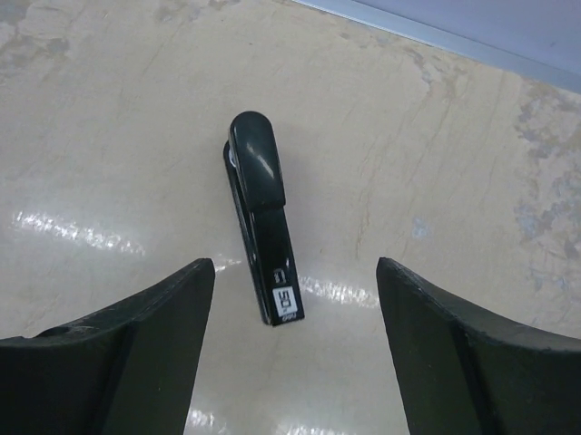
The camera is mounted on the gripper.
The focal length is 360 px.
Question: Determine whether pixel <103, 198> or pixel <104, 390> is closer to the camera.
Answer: Pixel <104, 390>.

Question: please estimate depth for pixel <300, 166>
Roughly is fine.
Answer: 297 millimeters.

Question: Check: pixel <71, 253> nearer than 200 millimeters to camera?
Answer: No.

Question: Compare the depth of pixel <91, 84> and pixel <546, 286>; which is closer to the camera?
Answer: Pixel <91, 84>.

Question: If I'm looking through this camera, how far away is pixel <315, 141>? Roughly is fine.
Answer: 303 millimeters.

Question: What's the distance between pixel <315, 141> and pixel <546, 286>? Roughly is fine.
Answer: 247 millimeters.

